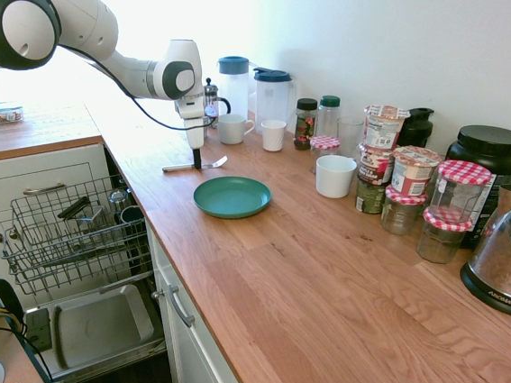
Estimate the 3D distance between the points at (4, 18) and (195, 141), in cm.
51.0
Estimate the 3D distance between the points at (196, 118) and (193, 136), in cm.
4.6
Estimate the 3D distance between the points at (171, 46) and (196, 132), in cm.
20.5
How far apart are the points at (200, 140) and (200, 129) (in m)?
0.028
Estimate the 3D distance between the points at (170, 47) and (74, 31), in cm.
29.5
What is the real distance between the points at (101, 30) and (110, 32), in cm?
2.0
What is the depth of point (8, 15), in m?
0.422
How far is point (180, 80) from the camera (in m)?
0.808
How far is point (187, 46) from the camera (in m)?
0.831
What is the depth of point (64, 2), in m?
0.527
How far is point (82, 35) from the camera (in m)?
0.575
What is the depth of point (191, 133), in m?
0.891
